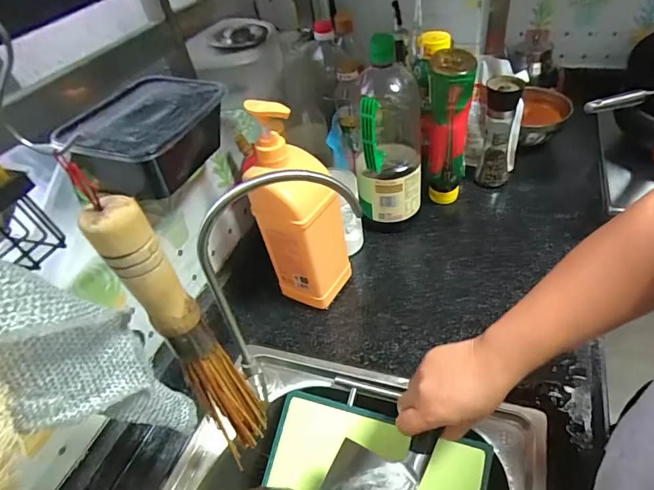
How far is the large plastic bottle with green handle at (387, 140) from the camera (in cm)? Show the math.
Opposite edges: (389, 34), (387, 225)
Physical size across the line of sight ≈ 29.9 cm
Apparent size = √((389 - 387)² + (225 - 34)²) = 191 px
Focal length ≈ 420 px
Depth = focal length · physical size / apparent size = 420 · 29.9 / 191 = 65.7 cm
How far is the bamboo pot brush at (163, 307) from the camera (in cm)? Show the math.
Opposite edges: (60, 156), (255, 446)
Physical size across the line of sight ≈ 24.4 cm
Apparent size = √((255 - 60)² + (446 - 156)²) = 349 px
Depth = focal length · physical size / apparent size = 420 · 24.4 / 349 = 29.4 cm
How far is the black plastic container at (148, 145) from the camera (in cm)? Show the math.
Opposite edges: (50, 137), (220, 137)
Physical size across the line of sight ≈ 18.9 cm
Apparent size = 220 - 50 = 170 px
Depth = focal length · physical size / apparent size = 420 · 18.9 / 170 = 46.7 cm
